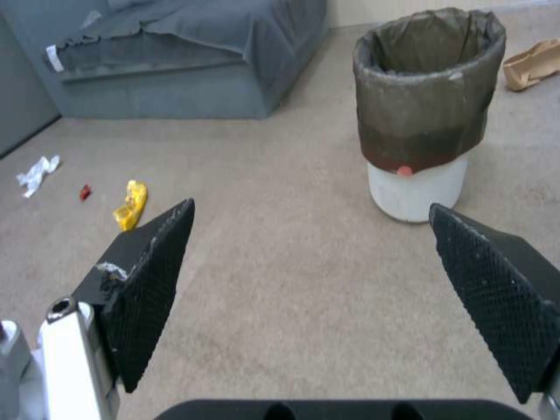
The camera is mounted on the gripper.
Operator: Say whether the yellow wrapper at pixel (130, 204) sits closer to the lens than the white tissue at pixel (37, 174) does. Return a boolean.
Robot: true
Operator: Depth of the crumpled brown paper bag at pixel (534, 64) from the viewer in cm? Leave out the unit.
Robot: 82.1
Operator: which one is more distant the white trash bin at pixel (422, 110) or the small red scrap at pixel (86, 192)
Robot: small red scrap
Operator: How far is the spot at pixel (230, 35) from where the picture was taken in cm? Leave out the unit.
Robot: 93.7
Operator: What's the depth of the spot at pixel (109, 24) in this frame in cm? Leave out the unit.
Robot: 133.3
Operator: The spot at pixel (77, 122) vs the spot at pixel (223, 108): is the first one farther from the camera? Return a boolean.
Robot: true
